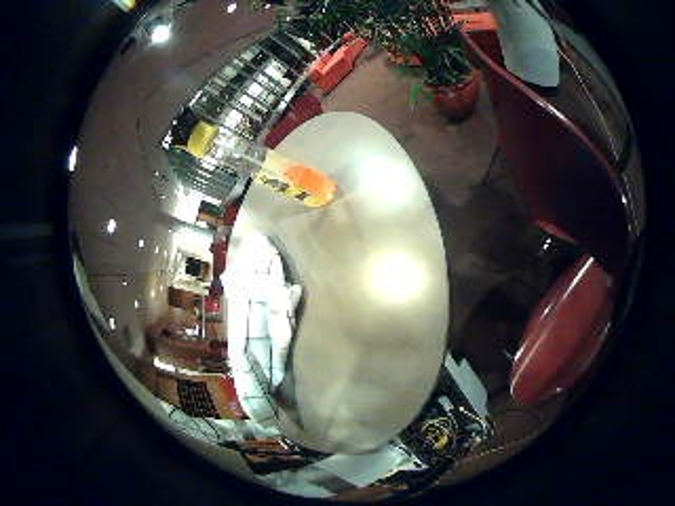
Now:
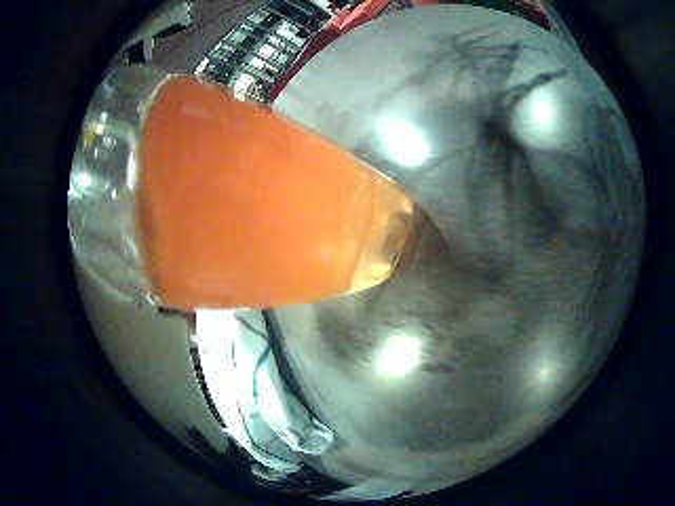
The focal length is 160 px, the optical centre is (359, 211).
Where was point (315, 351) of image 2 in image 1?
[300, 239]
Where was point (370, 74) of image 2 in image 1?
[321, 150]
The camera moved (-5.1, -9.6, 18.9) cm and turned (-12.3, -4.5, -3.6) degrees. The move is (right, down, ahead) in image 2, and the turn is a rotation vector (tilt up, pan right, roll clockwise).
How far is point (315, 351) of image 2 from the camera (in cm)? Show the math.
Match in image 1: (300, 239)
Lens distortion: too large to triangulate
Depth ≈ 7.1 cm
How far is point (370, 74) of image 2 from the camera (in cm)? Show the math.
Match in image 1: (321, 150)
Lens distortion: too large to triangulate
Depth ≈ 8.9 cm
